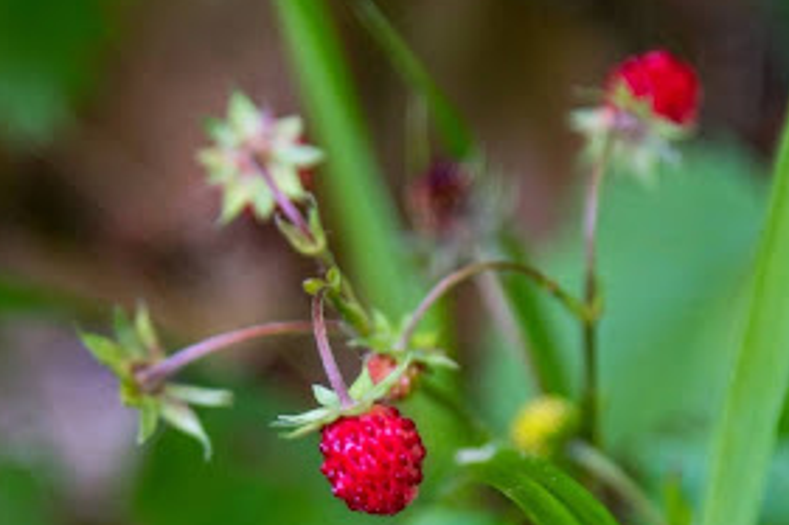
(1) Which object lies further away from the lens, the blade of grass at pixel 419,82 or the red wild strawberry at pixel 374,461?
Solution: the blade of grass
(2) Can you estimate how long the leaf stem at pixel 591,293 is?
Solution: 3.0 cm
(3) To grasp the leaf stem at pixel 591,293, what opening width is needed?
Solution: 0.1 cm
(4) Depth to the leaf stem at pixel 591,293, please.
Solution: 22.4 cm
